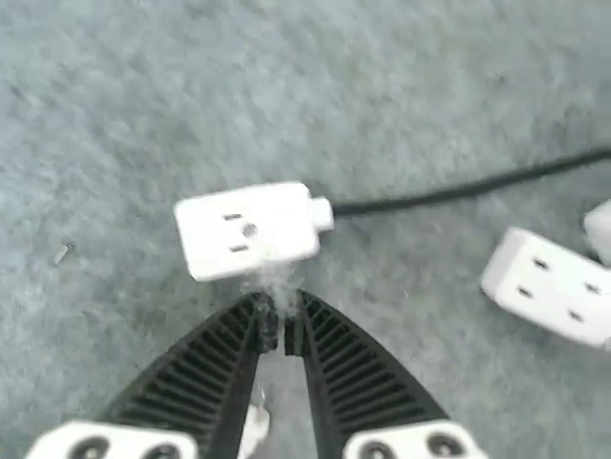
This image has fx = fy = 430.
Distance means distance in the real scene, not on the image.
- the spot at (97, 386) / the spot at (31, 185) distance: 89 millimetres.
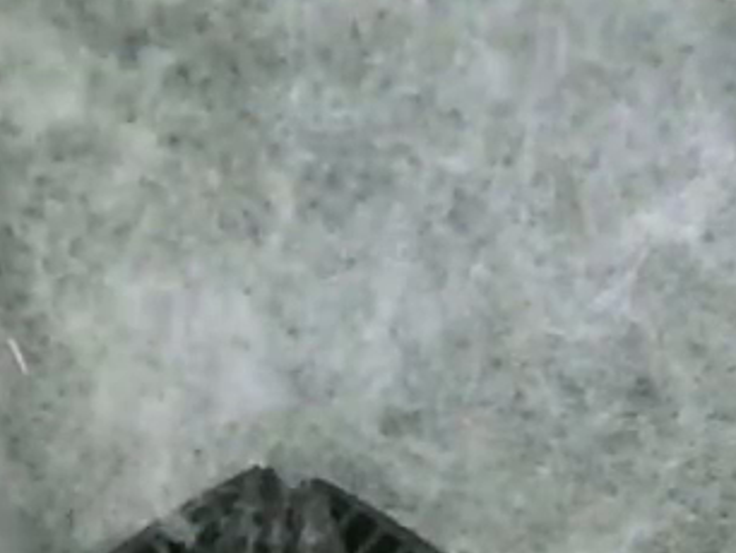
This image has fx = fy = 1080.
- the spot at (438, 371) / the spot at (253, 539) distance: 27 millimetres.
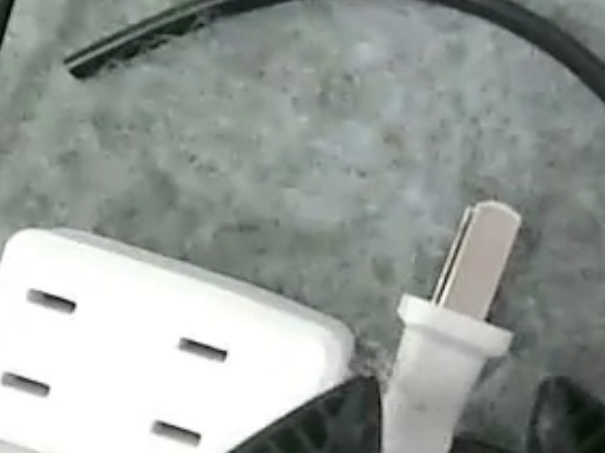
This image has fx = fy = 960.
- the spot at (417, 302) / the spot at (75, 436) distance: 51 millimetres.
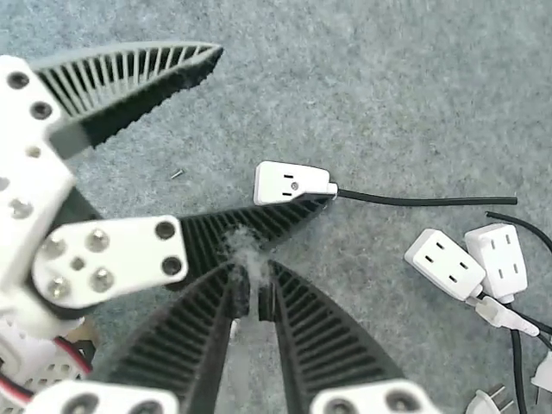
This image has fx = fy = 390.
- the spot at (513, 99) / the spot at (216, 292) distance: 290 millimetres.
